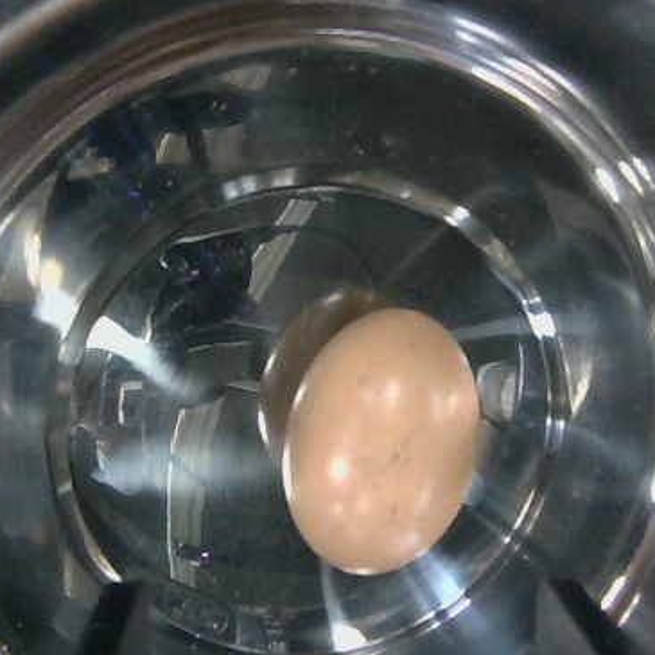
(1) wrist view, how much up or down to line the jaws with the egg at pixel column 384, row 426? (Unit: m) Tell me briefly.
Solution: 0.030 m up.
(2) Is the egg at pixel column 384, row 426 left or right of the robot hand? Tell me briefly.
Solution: That's right.
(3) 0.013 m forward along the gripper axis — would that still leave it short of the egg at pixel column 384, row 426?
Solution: Yes.
